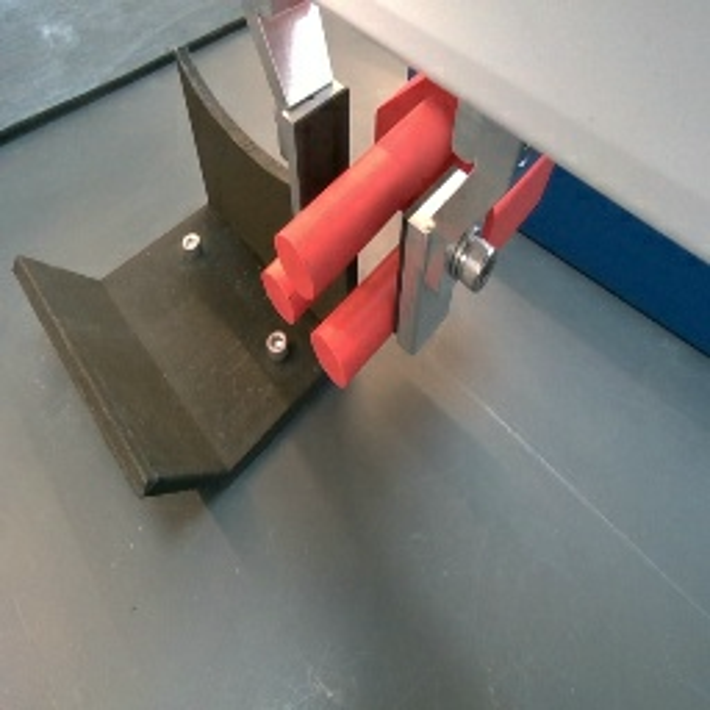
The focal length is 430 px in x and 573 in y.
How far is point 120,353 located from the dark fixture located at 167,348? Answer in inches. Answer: Approximately 0.9 inches.
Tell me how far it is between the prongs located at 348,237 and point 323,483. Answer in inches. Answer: 3.6 inches or so.
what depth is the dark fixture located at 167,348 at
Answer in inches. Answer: About 8.2 inches from the camera.
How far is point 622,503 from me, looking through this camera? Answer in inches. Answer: 7.0 inches from the camera.
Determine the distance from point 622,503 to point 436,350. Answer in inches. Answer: Just about 3.7 inches.
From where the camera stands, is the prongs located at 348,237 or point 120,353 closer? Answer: The prongs located at 348,237 are the nearer one.
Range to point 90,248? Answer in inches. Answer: It's roughly 9.9 inches from the lens.
